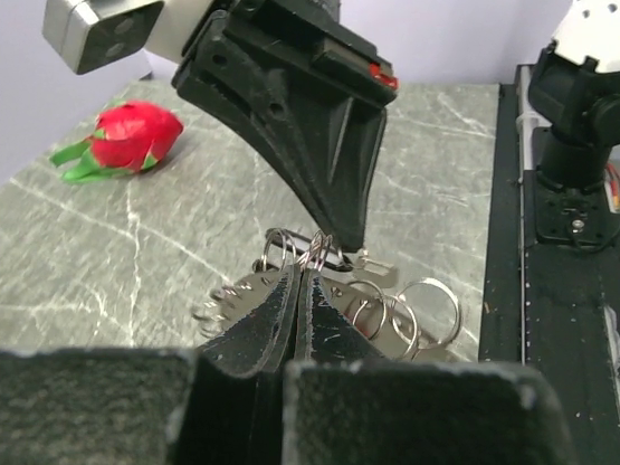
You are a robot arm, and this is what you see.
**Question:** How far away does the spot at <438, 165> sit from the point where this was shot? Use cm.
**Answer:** ~54.1cm

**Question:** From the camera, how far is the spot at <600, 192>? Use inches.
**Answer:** ~17.6in

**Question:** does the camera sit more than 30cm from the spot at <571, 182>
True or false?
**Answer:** True

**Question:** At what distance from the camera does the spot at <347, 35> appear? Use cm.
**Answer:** ~21.5cm

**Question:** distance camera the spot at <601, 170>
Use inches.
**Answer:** ~17.1in

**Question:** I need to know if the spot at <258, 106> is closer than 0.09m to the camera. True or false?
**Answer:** False

